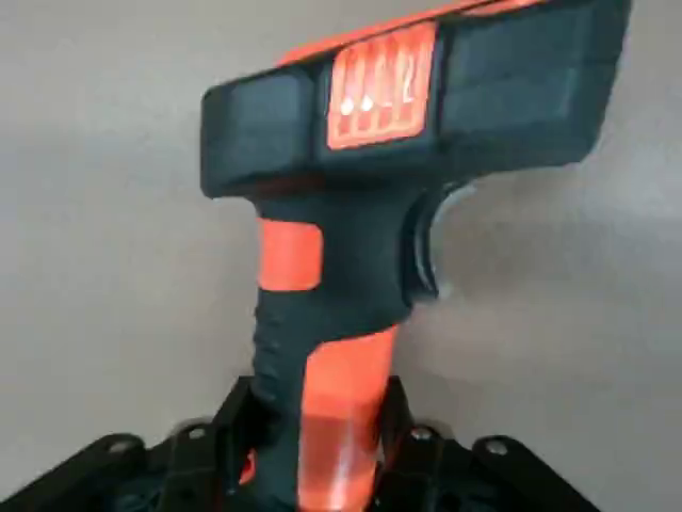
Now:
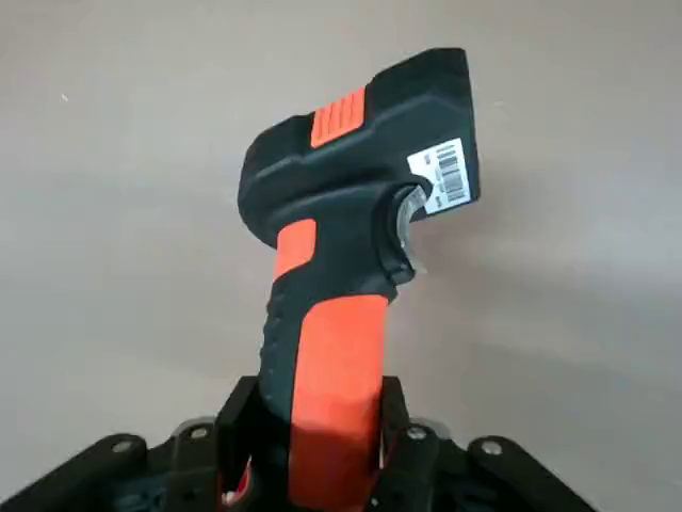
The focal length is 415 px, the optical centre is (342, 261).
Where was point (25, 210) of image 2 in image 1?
out of view
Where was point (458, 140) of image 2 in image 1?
moved
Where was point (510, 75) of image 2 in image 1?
out of view
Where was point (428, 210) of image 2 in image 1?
moved
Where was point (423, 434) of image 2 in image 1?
on the gripper
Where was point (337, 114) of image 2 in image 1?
moved
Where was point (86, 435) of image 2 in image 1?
out of view
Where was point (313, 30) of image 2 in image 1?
out of view
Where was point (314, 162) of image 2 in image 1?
moved
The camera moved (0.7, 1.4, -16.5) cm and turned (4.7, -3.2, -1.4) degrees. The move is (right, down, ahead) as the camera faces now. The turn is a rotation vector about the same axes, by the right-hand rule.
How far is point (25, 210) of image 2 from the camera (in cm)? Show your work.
Match in image 1: out of view, so can't triangulate
Estimated depth ≈ 36.4 cm
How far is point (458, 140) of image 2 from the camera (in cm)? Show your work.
Match in image 1: it moved, so can't triangulate
Estimated depth ≈ 12.7 cm
